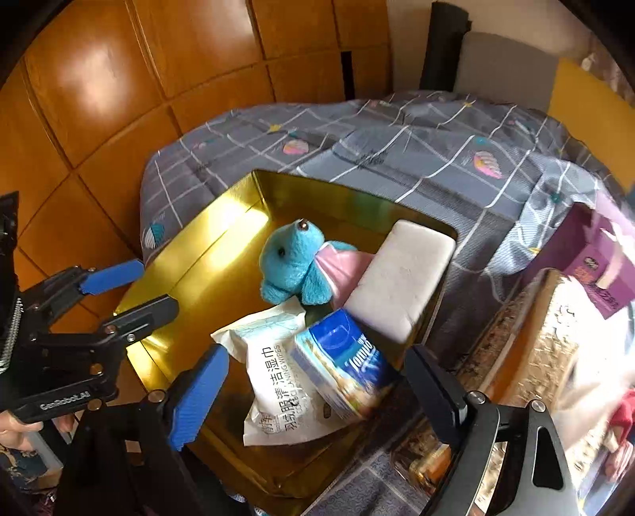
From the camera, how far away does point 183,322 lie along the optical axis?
251 millimetres

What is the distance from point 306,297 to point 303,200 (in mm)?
157

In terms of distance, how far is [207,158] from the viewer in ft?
1.61

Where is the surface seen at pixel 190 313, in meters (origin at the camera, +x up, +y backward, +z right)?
(-0.042, -0.257, -0.147)

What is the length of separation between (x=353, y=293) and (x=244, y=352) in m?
0.10

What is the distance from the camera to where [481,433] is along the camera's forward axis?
1.91 inches

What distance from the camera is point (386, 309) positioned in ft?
0.58

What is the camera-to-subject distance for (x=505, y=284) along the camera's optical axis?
21.0cm

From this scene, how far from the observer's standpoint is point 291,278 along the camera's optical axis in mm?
211

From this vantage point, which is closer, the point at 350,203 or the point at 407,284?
the point at 407,284

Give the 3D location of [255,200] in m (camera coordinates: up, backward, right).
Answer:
(0.114, -0.341, -0.089)

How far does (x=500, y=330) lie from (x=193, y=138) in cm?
84.7

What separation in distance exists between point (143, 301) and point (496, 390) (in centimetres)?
34.1

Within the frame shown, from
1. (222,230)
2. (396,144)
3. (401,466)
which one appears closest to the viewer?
(401,466)

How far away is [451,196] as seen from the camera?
0.29 m

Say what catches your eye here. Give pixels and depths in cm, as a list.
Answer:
- wipes pack (274, 381): 15.7 cm
- gold tray (190, 254): 28.6 cm
- white sponge block (401, 278): 18.2 cm
- blue tissue pack (343, 366): 15.3 cm
- pink cloth (345, 266): 21.4 cm

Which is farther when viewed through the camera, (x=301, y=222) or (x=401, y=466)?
(x=301, y=222)

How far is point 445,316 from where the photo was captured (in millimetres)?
200
